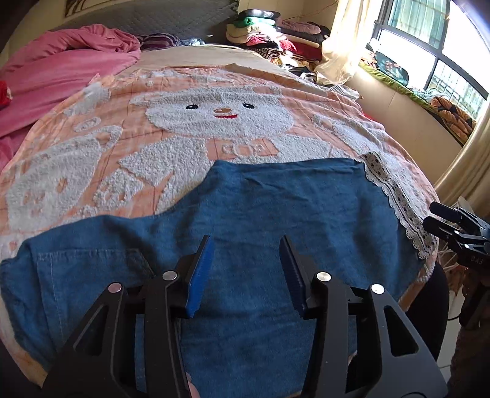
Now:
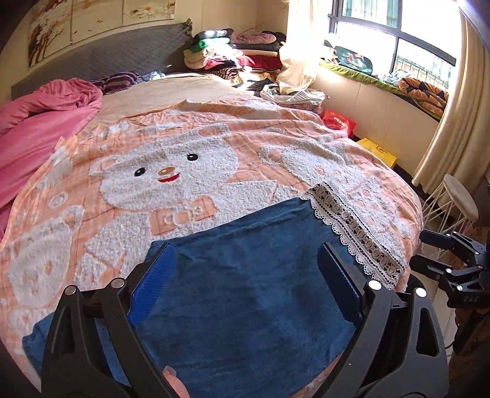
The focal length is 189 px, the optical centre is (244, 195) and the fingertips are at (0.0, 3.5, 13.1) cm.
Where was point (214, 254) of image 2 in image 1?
[284, 184]
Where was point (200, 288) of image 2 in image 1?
[271, 216]
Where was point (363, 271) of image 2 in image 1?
[405, 234]
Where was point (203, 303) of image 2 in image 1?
[275, 232]
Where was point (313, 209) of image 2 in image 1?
[365, 172]
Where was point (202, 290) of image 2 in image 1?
[273, 218]
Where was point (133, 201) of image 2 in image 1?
[186, 127]
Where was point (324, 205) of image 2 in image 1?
[373, 172]
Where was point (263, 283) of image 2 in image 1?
[332, 223]
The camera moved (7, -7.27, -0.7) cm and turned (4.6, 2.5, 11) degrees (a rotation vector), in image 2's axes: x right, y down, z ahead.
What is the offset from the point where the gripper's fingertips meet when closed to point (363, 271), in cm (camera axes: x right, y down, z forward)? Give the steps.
Match in image 1: (405, 234)
Lens distortion: too large to triangulate
Depth by eye ≈ 20.1 cm
Right of the camera ≈ 15.9 cm
Down from the camera ≈ 10.2 cm
Offset = (right, down, depth) − fingertips = (15.9, 10.2, 20.1) − (0.0, 3.5, 13.1) = (15.9, 6.7, 7.0) cm
Between the fingers? no
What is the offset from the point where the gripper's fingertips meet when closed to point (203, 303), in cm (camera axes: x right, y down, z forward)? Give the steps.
Match in image 1: (275, 232)
Lens distortion: too large to triangulate
Depth by eye ≈ 17.2 cm
Right of the camera ≈ -4.3 cm
Down from the camera ≈ 11.4 cm
Offset = (right, down, depth) − fingertips = (-4.3, 11.4, 17.2) − (0.0, 3.5, 13.1) = (-4.3, 7.9, 4.1) cm
Between the fingers? no
